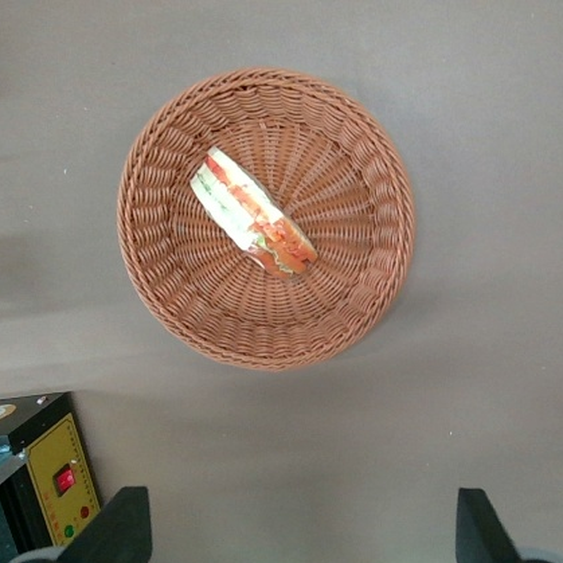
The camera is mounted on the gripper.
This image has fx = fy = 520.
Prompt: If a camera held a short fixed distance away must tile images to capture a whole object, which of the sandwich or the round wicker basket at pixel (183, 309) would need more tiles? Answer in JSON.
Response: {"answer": "the round wicker basket"}

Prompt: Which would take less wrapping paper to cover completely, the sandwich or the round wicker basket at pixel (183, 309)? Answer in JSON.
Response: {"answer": "the sandwich"}

